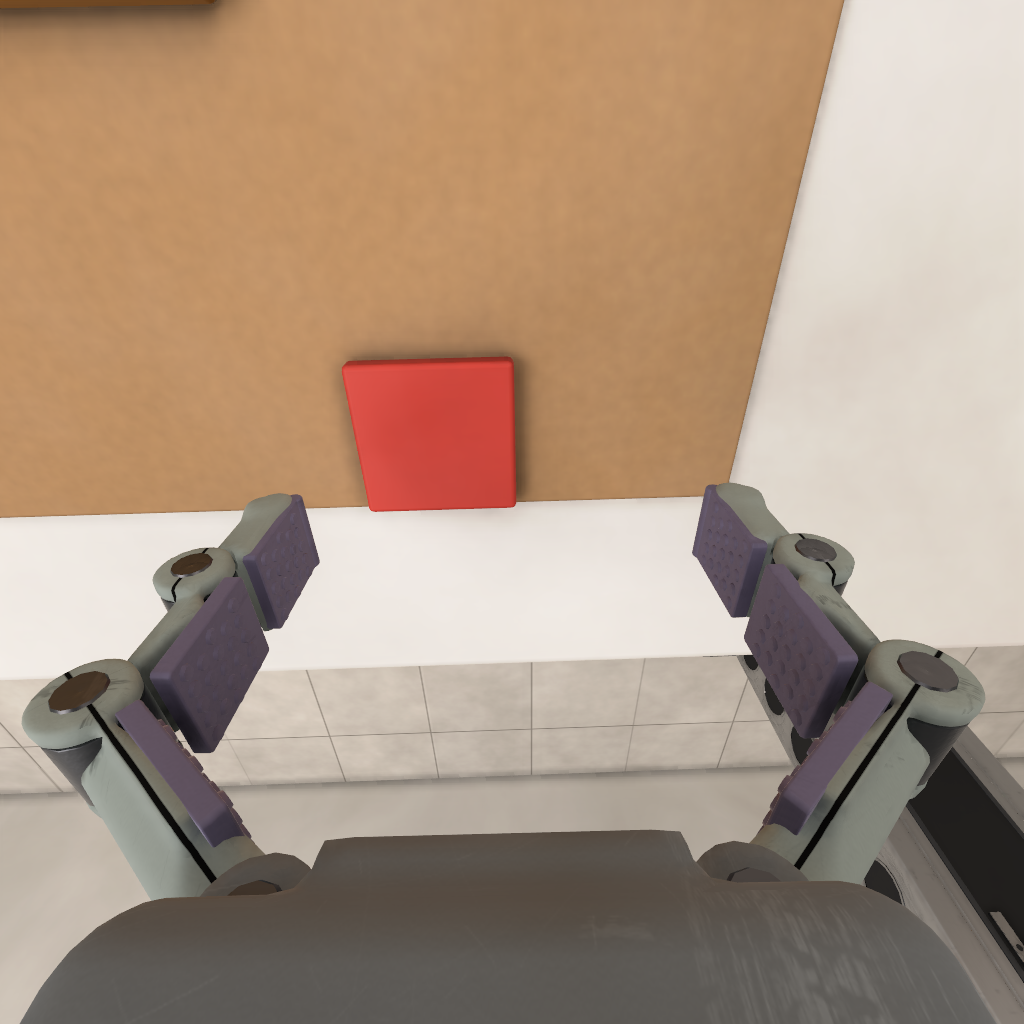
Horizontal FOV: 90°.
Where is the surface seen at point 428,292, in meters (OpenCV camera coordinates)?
(-0.026, -0.067, 0.155)

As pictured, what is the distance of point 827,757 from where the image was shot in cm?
6.9

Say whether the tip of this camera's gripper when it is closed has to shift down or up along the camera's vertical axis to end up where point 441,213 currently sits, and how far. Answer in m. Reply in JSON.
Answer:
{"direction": "up", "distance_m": 0.088}

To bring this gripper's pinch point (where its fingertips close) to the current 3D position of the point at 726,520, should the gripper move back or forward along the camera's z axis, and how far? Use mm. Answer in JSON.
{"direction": "back", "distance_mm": 19}

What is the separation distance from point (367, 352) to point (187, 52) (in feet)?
0.263

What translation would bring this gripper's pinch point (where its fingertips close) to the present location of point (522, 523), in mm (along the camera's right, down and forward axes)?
(6, 2, 67)

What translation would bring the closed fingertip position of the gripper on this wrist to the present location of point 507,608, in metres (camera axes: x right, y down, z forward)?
(0.000, 0.041, 0.091)

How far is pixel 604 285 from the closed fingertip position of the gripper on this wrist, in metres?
0.080

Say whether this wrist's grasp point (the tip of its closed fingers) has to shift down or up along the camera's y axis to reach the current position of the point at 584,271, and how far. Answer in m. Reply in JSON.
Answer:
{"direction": "up", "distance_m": 0.076}

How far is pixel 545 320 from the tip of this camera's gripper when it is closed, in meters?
0.068

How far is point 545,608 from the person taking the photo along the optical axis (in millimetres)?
232

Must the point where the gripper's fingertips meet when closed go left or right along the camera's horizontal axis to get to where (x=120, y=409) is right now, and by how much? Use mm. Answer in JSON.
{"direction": "left", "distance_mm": 132}

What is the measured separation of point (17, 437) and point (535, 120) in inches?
7.86

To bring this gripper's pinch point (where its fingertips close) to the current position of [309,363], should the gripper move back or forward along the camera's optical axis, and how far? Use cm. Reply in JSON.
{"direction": "forward", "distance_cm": 2.6}

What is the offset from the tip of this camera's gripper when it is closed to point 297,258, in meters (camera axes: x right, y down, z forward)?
(-0.061, -0.078, 0.009)

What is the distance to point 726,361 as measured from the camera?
0.554ft

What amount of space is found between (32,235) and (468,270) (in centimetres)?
12.4

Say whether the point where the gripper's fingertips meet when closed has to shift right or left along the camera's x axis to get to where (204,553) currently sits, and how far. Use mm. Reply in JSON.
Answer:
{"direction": "left", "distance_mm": 65}

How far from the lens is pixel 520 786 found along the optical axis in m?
1.602

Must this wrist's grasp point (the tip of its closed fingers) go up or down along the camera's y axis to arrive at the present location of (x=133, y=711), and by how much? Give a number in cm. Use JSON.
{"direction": "down", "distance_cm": 2.8}
